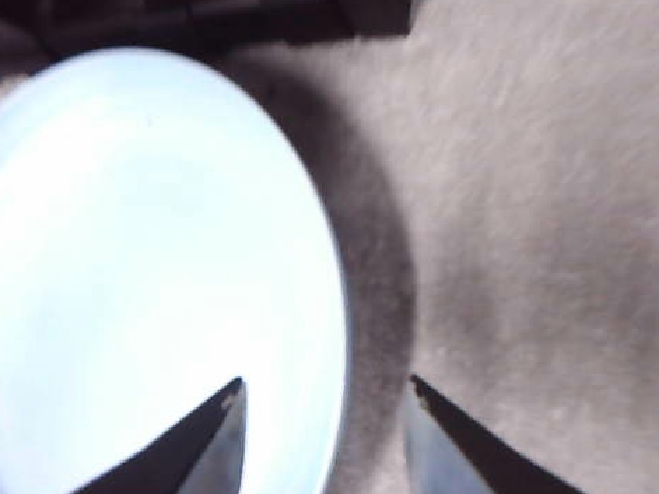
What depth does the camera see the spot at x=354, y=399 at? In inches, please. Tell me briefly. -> Roughly 7.8 inches from the viewpoint.
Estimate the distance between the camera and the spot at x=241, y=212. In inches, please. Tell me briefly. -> The depth is 8.6 inches.
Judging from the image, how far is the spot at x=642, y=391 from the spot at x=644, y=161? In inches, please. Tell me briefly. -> 2.4 inches
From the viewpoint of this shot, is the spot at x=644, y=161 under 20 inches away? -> yep
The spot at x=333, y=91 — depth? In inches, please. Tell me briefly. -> I'd estimate 8.7 inches.
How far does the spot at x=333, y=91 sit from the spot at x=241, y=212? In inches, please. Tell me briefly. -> Straight line: 2.1 inches.
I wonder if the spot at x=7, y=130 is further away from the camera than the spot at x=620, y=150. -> yep
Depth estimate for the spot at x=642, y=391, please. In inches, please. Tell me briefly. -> I'd estimate 6.4 inches.
